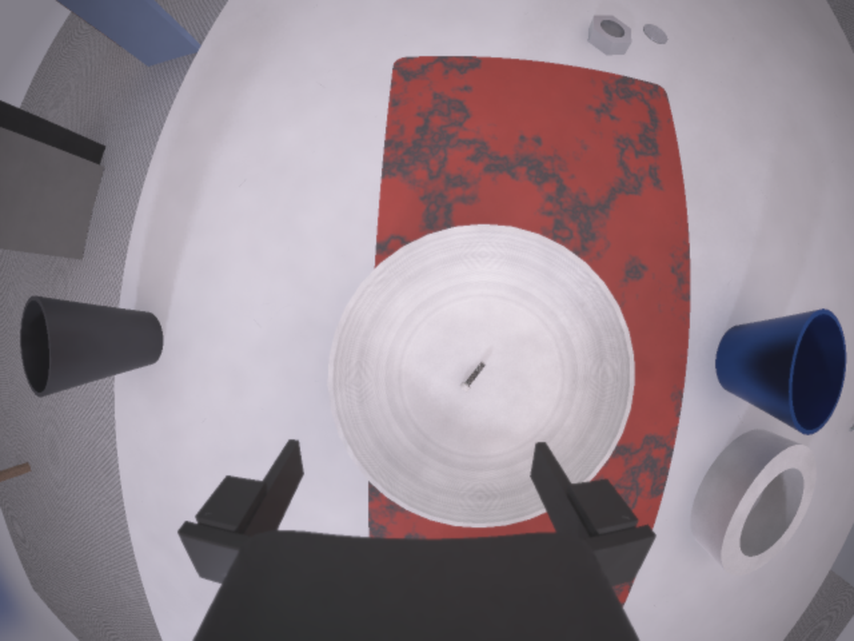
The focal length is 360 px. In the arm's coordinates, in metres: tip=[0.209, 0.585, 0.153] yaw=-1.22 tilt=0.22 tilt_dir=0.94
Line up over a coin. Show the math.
Coin: at (655, 34)
Spot straight below the gripper: (434, 407)
Gap right in the picture ≈ 0.191 m
Gap up in the picture ≈ 0.307 m
Picture right, in the arm's axes = (cos(yaw), sin(yaw)) = (cos(-1.22), sin(-1.22)) = (0.344, -0.939)
Picture up, in the arm's axes = (-sin(yaw), cos(yaw)) = (0.939, 0.344)
Move = gap right × picture right + gap up × picture up = 0.191 × (0.344, -0.939) + 0.307 × (0.939, 0.344) = (0.354, -0.074) m
Target = tip + move = (0.209, 0.585) + (0.354, -0.074) = (0.563, 0.511) m
Distance to move = √(0.354² + (-0.074)²) = 0.362 m
Lined up to begin with (within 0.02 m)? 0.362 ≥ 0.02, so no
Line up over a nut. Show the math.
Nut: at (605, 40)
Spot straight below the gripper: (434, 407)
Gap right in the picture ≈ 0.128 m
Gap up in the picture ≈ 0.268 m
Picture right, in the arm's axes = (cos(yaw), sin(yaw)) = (cos(-1.22), sin(-1.22)) = (0.344, -0.939)
Picture up, in the arm's axes = (-sin(yaw), cos(yaw)) = (0.939, 0.344)
Move = gap right × picture right + gap up × picture up = 0.128 × (0.344, -0.939) + 0.268 × (0.939, 0.344) = (0.296, -0.028) m
Target = tip + move = (0.209, 0.585) + (0.296, -0.028) = (0.505, 0.557) m
Distance to move = √(0.296² + (-0.028)²) = 0.297 m
Lined up to begin with (within 0.02 m)? 0.297 ≥ 0.02, so no
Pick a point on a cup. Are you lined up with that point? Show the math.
Cup: at (770, 361)
Spot straight below the gripper: (434, 407)
Gap right in the picture ≈ 0.197 m
Gap up in the picture ≈ 0.034 m
Picture right, in the arm's axes = (cos(yaw), sin(yaw)) = (cos(-1.22), sin(-1.22)) = (0.344, -0.939)
Picture up, in the arm's axes = (-sin(yaw), cos(yaw)) = (0.939, 0.344)
Move = gap right × picture right + gap up × picture up = 0.197 × (0.344, -0.939) + 0.034 × (0.939, 0.344) = (0.100, -0.173) m
Target = tip + move = (0.209, 0.585) + (0.100, -0.173) = (0.309, 0.412) m
Distance to move = √(0.100² + (-0.173)²) = 0.200 m
Lined up (within 0.02 m)? 0.200 ≥ 0.02, so no
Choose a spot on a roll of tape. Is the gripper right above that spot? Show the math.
Roll of tape: at (741, 489)
Spot straight below the gripper: (434, 407)
Gap right in the picture ≈ 0.215 m
Gap up in the picture ≈ -0.058 m
Picture right, in the arm's axes = (cos(yaw), sin(yaw)) = (cos(-1.22), sin(-1.22)) = (0.344, -0.939)
Picture up, in the arm's axes = (-sin(yaw), cos(yaw)) = (0.939, 0.344)
Move = gap right × picture right + gap up × picture up = 0.215 × (0.344, -0.939) + (-0.058) × (0.939, 0.344) = (0.019, -0.222) m
Target = tip + move = (0.209, 0.585) + (0.019, -0.222) = (0.228, 0.363) m
Distance to move = √(0.019² + (-0.222)²) = 0.223 m
Lined up (within 0.02 m)? 0.223 ≥ 0.02, so no
